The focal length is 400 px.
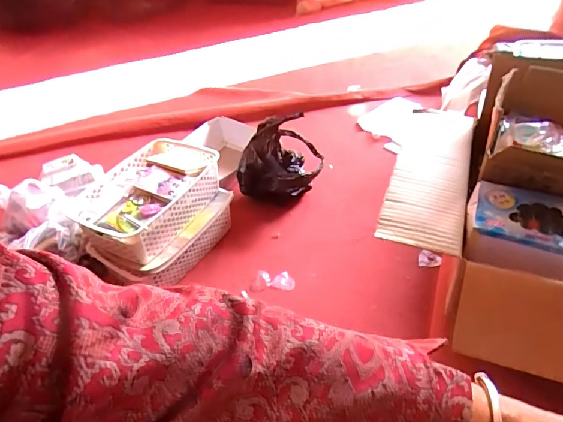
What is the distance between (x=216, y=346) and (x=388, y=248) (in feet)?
2.412

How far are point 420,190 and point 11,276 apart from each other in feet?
1.698

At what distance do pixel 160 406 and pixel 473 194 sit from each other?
513mm

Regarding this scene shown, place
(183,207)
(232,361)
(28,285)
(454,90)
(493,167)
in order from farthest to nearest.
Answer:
(454,90) > (183,207) > (493,167) > (232,361) > (28,285)

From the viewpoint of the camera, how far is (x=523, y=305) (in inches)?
18.49

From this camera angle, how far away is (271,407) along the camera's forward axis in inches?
7.98

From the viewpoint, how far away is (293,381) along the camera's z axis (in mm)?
209

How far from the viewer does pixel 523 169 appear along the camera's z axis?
536 mm

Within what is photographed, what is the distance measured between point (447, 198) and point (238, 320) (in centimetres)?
44.0

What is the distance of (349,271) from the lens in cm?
92.9

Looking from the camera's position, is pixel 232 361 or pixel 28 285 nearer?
pixel 28 285

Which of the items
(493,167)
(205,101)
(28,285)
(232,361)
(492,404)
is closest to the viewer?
(28,285)

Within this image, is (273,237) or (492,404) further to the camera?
(273,237)

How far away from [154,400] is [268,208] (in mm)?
900

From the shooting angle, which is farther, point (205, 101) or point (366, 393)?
point (205, 101)

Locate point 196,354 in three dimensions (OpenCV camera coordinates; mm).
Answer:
(-40, 68, 190)

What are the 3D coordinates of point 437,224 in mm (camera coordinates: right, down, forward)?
(209, 18, 537)

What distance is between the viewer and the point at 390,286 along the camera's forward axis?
2.937ft

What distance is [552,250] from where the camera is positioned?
1.574 ft

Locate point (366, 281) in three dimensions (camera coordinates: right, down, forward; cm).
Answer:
(19.4, 16.0, 91.7)

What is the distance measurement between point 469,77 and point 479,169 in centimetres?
67.1

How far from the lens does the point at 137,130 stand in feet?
4.747

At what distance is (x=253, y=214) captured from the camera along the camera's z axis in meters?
1.069
